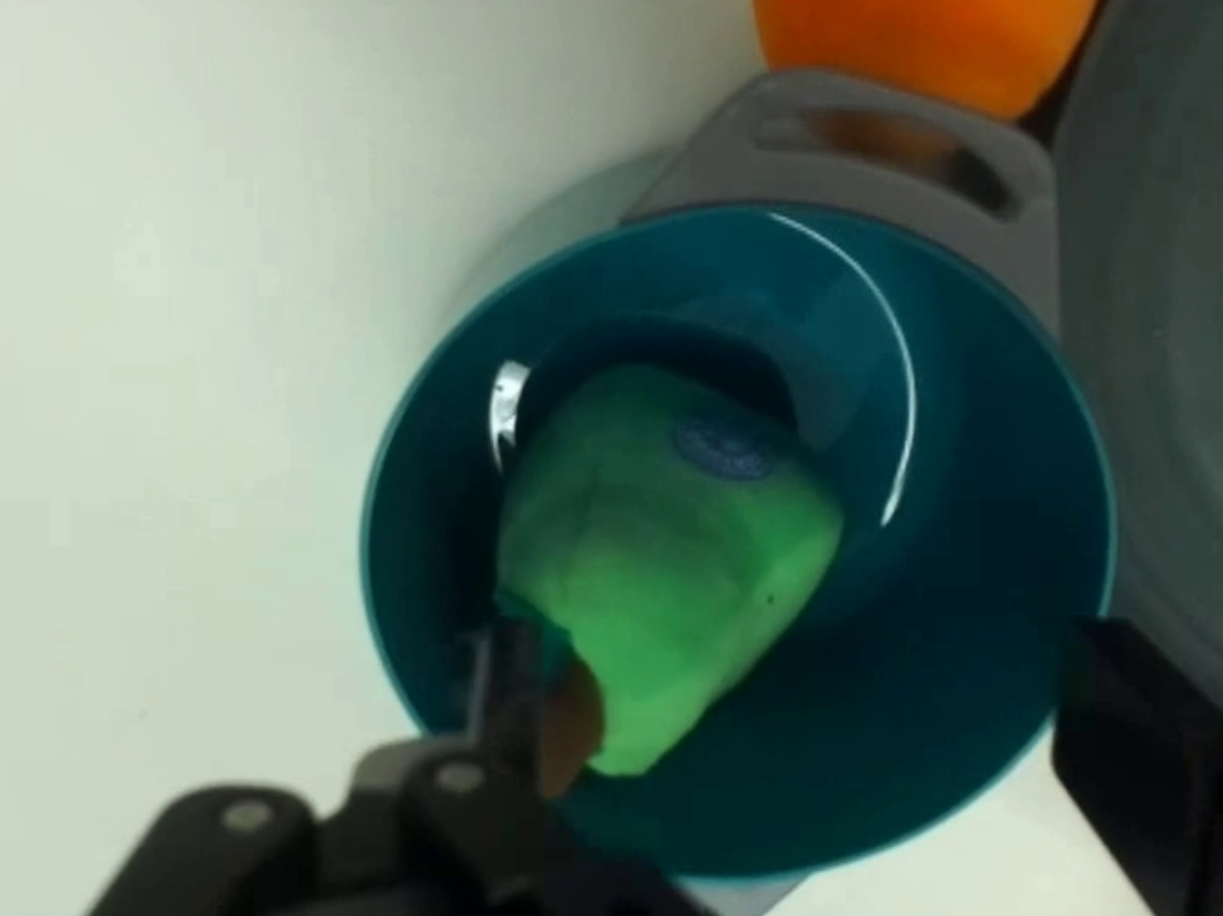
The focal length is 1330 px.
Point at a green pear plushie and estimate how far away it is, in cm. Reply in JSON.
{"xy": [672, 561], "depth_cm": 22.1}
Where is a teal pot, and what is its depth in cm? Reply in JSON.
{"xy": [944, 713], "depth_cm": 23.7}
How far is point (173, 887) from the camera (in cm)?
10.5
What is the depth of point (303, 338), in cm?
28.0
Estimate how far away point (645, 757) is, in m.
0.223
